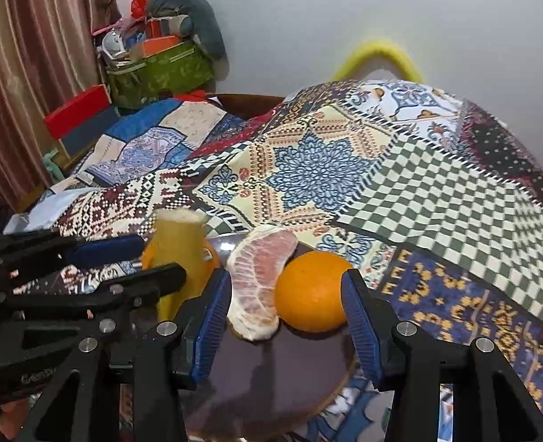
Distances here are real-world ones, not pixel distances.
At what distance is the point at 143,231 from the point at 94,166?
0.58 metres

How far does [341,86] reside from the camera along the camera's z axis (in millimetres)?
462

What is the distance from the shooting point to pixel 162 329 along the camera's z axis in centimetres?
7.7

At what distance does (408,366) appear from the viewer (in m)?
0.06

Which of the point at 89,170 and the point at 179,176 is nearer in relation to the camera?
the point at 179,176

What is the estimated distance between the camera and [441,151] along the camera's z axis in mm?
325

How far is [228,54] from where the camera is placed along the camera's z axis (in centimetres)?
136.9

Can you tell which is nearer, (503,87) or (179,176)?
(179,176)

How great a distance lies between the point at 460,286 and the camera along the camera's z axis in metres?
0.19

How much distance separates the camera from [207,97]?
888 millimetres

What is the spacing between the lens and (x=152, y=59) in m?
1.12

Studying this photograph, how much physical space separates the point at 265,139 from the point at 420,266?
24.7 centimetres

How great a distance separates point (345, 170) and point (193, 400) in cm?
29.5

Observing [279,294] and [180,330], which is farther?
[279,294]

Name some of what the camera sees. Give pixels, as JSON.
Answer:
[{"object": "white wall", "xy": [492, 26]}]

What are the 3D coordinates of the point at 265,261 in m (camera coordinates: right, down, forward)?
(-0.004, 0.031, 0.215)

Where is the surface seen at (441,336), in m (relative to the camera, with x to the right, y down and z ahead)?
(0.131, 0.092, 0.171)

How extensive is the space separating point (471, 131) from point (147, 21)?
5.505 ft
